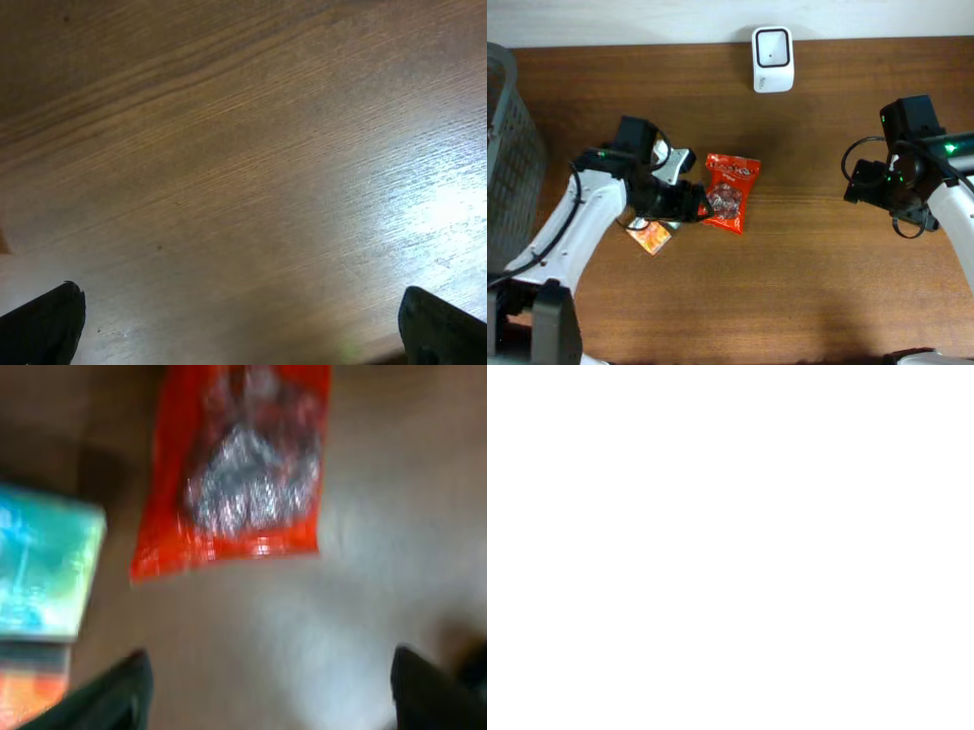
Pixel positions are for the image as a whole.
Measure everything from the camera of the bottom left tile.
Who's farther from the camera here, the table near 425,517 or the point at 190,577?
the table near 425,517

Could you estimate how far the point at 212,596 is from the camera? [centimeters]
20.6 centimeters

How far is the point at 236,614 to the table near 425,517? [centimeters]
18.9 centimeters

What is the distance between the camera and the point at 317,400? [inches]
6.8 inches

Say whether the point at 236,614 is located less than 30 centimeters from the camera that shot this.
yep

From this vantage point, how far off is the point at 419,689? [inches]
2.9 inches

